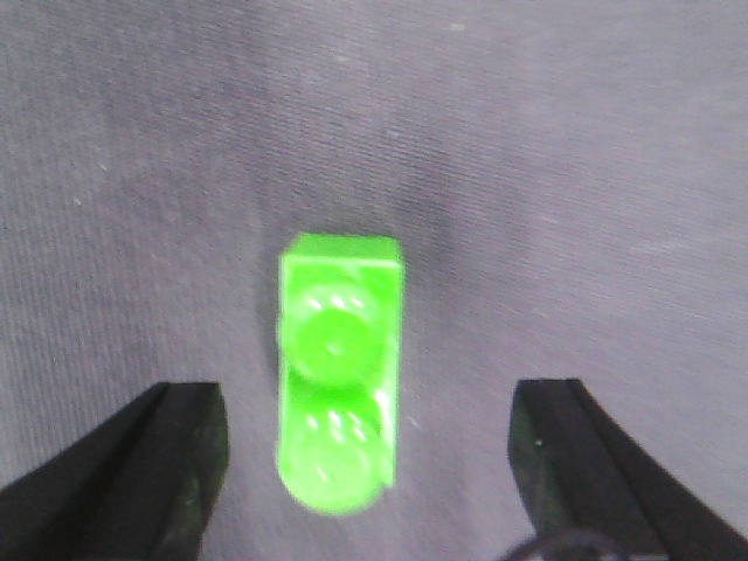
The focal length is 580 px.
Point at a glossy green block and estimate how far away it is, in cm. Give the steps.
Location: (341, 281)
Endpoints: (280, 372), (398, 377)
Size in the image = sqrt((398 - 280)^2 + (377 - 372)^2) = 118 px
True size: about 3.2 cm
Distance = focal length * true size / size in the image = 580 * 3.2 / 118 = 15.7 cm
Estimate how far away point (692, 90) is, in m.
0.174
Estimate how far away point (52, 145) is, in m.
0.188
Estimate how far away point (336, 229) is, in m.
0.191
